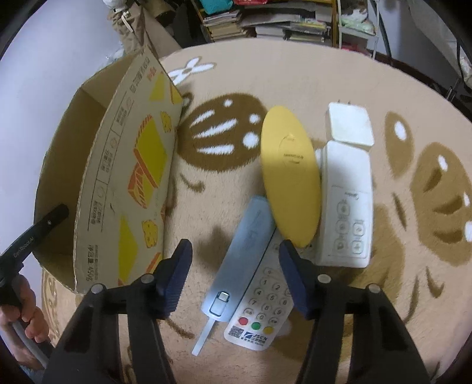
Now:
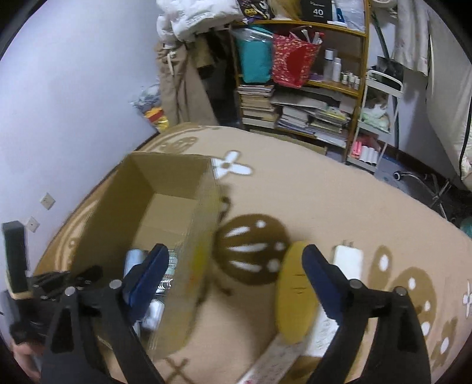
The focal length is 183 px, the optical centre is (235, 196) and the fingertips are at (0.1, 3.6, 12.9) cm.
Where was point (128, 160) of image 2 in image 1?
[80, 93]
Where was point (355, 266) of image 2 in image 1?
[363, 127]
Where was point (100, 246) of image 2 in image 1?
[63, 184]
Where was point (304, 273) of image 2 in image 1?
[293, 137]
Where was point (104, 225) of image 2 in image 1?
[65, 161]
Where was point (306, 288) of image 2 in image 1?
[297, 156]
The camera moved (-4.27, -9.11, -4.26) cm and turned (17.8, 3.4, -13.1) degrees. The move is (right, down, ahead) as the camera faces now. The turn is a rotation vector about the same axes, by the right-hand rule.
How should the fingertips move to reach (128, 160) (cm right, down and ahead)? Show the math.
Same point in image 1: (80, 93)
Lens distortion: too large to triangulate
Depth ≈ 23.8 cm
Right of the camera ≈ -16.2 cm
Down from the camera ≈ -5.4 cm
From the fingertips = (right, down, depth) - fingertips = (-16.2, -5.4, 23.8) - (0.1, 3.6, 12.9) = (-16.3, -9.0, 10.9) cm
Between the fingers? no
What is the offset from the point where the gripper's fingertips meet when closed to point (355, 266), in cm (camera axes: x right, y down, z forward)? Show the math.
Same point in image 1: (363, 127)
Lens distortion: too large to triangulate
Depth ≈ 19.6 cm
Right of the camera ≈ 16.6 cm
Down from the camera ≈ 9.6 cm
From the fingertips = (right, down, depth) - fingertips = (16.6, 9.6, 19.6) - (0.1, 3.6, 12.9) = (16.5, 6.0, 6.7) cm
Between the fingers? no
